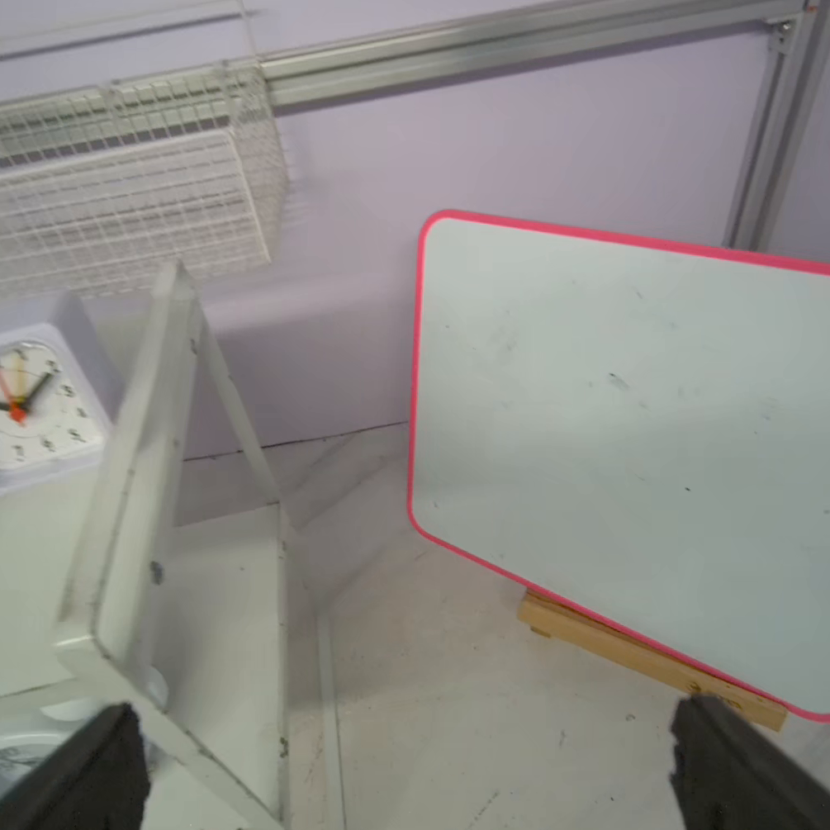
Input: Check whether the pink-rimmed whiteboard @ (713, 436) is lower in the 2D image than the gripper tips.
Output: no
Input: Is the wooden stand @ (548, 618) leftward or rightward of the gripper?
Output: right
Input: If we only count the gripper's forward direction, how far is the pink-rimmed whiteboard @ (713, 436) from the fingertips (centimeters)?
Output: 24.8 cm
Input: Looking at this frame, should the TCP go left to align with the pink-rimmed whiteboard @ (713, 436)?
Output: no
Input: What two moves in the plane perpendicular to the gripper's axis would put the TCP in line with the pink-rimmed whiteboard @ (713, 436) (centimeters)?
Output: 19.3 cm right, then 8.1 cm down
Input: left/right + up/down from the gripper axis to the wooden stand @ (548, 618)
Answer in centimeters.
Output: 11.5 cm right, then 25.3 cm down
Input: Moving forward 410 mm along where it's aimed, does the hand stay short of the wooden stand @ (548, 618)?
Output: no
